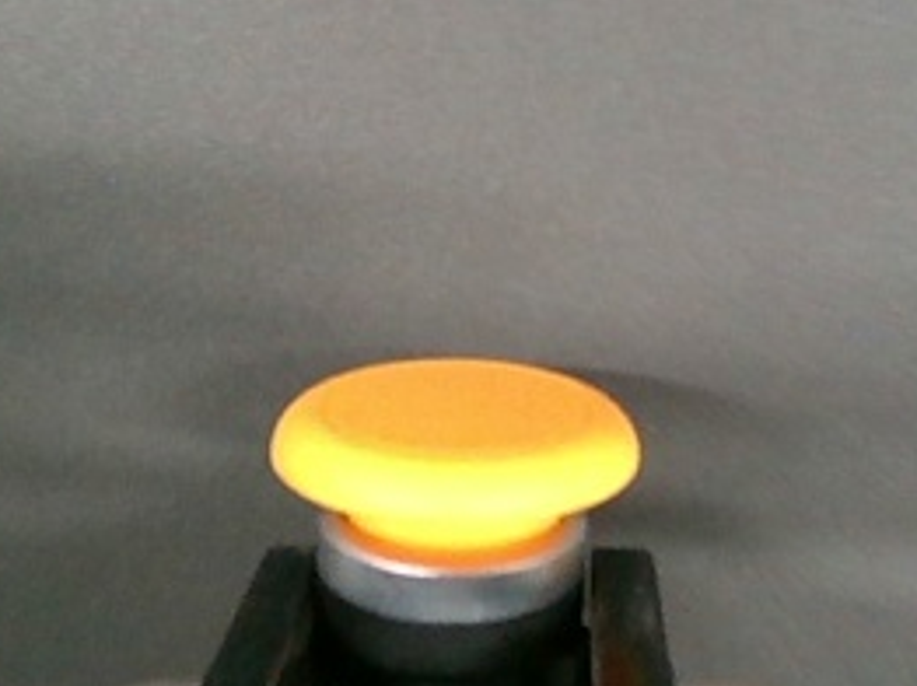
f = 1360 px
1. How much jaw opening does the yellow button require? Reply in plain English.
In reality, the yellow button is 3.9 centimetres wide.
